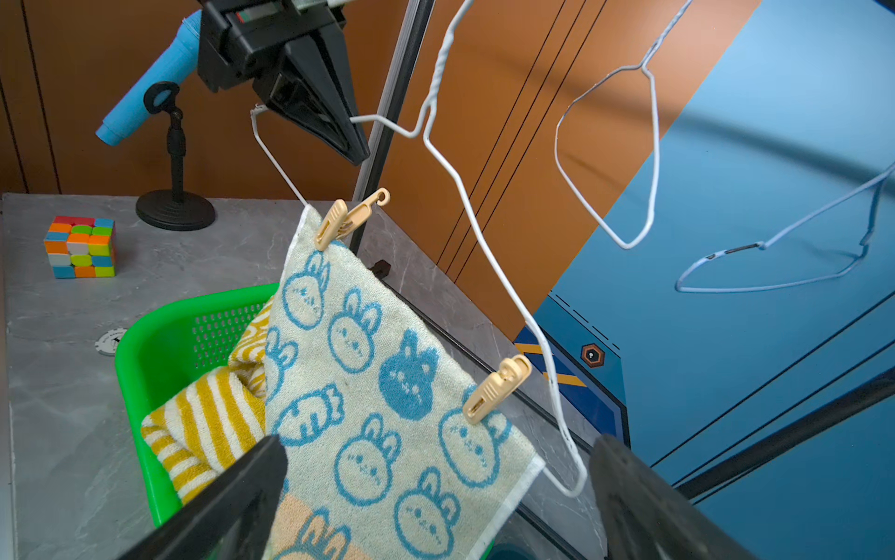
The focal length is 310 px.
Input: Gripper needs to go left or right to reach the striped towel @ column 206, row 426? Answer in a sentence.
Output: The lateral correction needed for the striped towel @ column 206, row 426 is to the left.
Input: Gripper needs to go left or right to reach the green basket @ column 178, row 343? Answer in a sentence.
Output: The lateral correction needed for the green basket @ column 178, row 343 is to the left.
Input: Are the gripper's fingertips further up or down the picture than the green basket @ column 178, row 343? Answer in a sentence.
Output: The gripper's fingertips are further down in the picture.
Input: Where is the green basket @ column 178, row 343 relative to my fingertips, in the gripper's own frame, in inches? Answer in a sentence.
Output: The hand-frame displacement from the fingertips to the green basket @ column 178, row 343 is 11.5 in to the left, 5.3 in down and 8.5 in forward.
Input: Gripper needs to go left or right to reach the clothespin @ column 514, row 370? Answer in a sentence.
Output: The lateral correction needed for the clothespin @ column 514, row 370 is to the right.
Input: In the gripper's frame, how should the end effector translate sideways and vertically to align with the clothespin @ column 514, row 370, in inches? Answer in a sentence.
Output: Aligning the claw with the clothespin @ column 514, row 370 in the tool frame takes 1.8 in to the right and 1.8 in down.
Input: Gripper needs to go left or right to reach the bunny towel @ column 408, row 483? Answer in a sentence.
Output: The lateral correction needed for the bunny towel @ column 408, row 483 is to the left.
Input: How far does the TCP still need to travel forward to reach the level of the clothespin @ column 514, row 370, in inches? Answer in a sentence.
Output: The approach-axis offset between the TCP and the clothespin @ column 514, row 370 is 3.3 in.
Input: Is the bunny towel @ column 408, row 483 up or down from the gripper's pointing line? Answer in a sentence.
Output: For pointing at the bunny towel @ column 408, row 483, the required vertical shift in the end effector's frame is down.
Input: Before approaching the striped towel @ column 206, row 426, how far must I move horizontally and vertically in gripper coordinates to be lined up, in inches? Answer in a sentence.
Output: To line the gripper up with the striped towel @ column 206, row 426 in its own frame, it should move 7.2 in to the left and 4.8 in down.
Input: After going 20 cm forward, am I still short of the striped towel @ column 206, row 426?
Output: Nope.
